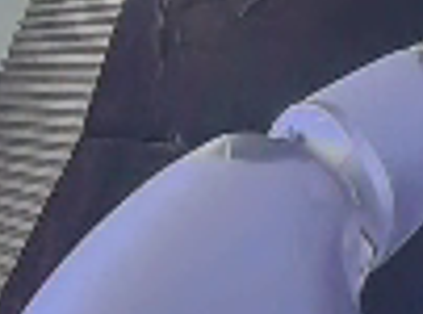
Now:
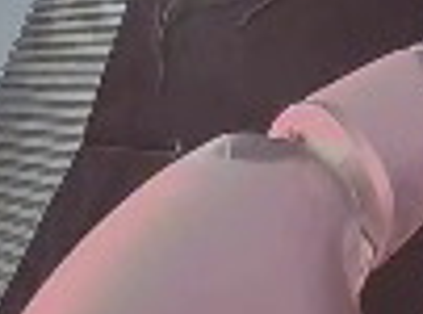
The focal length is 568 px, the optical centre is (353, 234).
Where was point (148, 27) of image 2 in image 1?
[147, 18]
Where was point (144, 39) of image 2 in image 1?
[143, 31]
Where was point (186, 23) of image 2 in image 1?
[185, 13]
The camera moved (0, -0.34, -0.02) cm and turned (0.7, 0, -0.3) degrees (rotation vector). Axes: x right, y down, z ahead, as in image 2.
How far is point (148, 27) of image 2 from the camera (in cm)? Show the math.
Match in image 1: (147, 18)
Lens distortion: too large to triangulate
Estimated depth ≈ 113.1 cm
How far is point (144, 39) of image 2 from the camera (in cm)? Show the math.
Match in image 1: (143, 31)
Lens distortion: too large to triangulate
Estimated depth ≈ 112.0 cm
